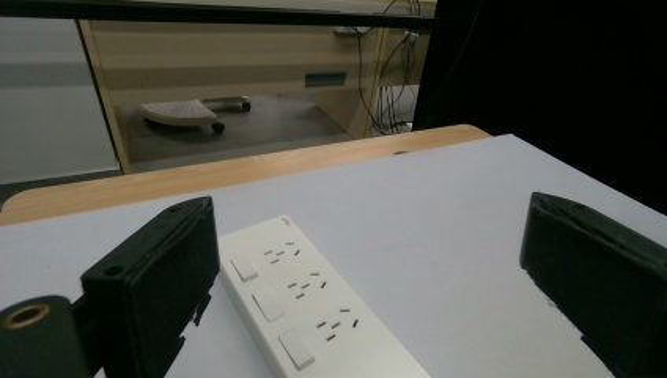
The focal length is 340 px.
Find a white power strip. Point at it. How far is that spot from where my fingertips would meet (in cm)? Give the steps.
Where the fingertips would meet: at (363, 211), depth: about 11.4 cm
White power strip: at (323, 337), depth: about 25.4 cm
Forward = object depth - fingertip depth = 25.4 - 11.4 = 14.0 cm
Right of the fingertips: about -1.8 cm
Down from the fingertips: about 10.3 cm
Total distance = sqrt(forward^2 + right^2 + down^2) = sqrt(14.0^2 + (-1.8)^2 + 10.3^2) = 17.5 cm
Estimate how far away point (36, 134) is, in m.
1.12
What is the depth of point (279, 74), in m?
1.47
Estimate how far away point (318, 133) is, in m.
1.94
